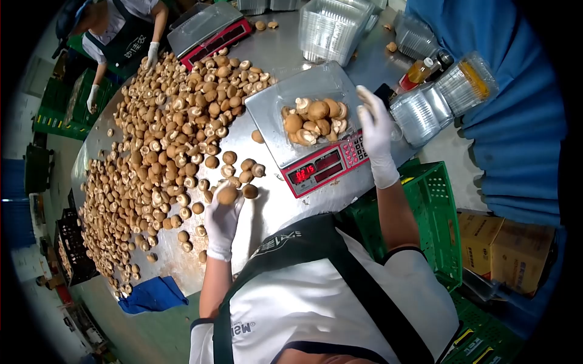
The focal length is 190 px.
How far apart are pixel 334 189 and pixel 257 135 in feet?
0.927

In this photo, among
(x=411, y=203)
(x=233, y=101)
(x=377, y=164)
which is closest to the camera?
(x=377, y=164)

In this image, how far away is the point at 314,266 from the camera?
244 mm

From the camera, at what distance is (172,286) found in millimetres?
561

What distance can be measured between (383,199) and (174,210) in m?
0.652

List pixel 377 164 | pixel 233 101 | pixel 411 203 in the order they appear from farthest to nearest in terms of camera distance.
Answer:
pixel 411 203 → pixel 233 101 → pixel 377 164

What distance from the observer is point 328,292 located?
201 mm

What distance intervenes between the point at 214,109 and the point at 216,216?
352mm

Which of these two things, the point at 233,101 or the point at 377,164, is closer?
the point at 377,164

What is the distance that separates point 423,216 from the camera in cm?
68.1

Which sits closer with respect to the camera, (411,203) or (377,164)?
(377,164)

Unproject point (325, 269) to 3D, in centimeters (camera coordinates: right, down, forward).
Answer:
(5.1, 12.1, 23.4)

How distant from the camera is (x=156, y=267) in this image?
0.564 m

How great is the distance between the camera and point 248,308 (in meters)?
0.214

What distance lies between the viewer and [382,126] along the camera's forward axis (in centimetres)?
29.7

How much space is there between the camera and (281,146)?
0.456 metres

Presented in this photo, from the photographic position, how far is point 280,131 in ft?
1.491

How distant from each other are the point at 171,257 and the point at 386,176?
749 millimetres

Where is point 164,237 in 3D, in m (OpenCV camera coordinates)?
(-0.473, 0.212, 0.573)

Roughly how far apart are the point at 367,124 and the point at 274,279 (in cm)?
29.5

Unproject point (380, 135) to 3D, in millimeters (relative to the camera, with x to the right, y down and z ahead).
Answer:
(164, -84, 300)

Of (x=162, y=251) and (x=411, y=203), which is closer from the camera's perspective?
(x=162, y=251)

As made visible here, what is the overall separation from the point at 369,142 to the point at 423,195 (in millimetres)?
594
